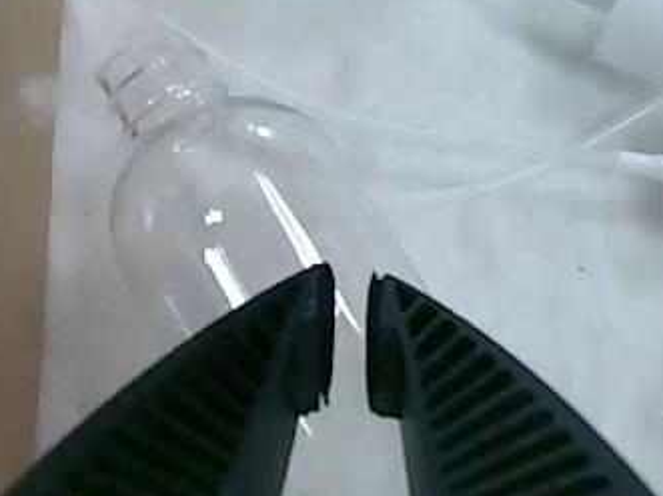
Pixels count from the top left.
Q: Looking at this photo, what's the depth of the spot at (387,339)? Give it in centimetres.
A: That's 12.7 cm.
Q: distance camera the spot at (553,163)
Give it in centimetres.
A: Around 19.3 cm.
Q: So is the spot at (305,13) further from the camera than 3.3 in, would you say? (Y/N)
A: Y.
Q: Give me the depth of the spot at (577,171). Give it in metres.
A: 0.193 m, roughly.
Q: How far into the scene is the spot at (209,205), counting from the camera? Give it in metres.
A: Estimated at 0.187 m.
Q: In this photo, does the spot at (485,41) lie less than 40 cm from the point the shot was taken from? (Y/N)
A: Y.
